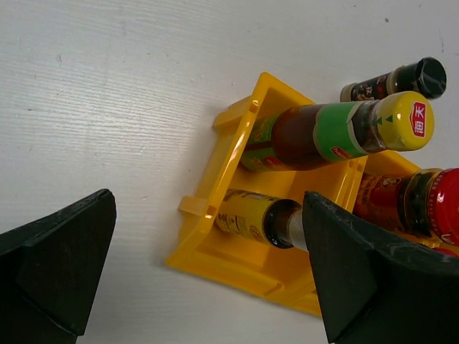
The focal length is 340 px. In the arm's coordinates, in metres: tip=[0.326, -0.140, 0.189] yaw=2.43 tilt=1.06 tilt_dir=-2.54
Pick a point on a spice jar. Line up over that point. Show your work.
Spice jar: at (437, 204)
Spot straight below the gripper: (135, 198)
Error right in the picture ≈ 0.213 m
Error up in the picture ≈ -0.005 m
Picture right, in the arm's axes = (cos(yaw), sin(yaw)) = (cos(2.43), sin(2.43)) = (-0.757, 0.653)
Picture up, in the arm's axes = (-sin(yaw), cos(yaw)) = (-0.653, -0.757)
Move = error right × picture right + error up × picture up = 0.213 × (-0.757, 0.653) + (-0.005) × (-0.653, -0.757) = (-0.158, 0.143) m
Goal = tip + move = (0.326, -0.140) + (-0.158, 0.143) = (0.168, 0.003) m
Distance to move = √((-0.158)² + 0.143²) = 0.213 m
Lined up already (within 0.02 m)? 0.213 ≥ 0.02, so no
